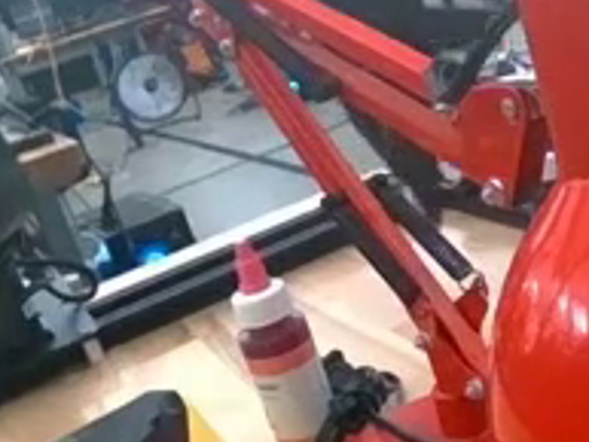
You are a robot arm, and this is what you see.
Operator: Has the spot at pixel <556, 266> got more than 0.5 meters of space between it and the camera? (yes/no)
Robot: no
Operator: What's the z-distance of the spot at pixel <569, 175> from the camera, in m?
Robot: approx. 0.24 meters
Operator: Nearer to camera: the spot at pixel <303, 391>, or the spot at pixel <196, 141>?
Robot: the spot at pixel <303, 391>
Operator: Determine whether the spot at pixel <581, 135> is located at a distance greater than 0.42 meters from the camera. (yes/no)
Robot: no
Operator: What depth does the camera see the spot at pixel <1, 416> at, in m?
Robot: approx. 0.72 meters
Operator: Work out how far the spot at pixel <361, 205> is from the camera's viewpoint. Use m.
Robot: approx. 0.44 meters
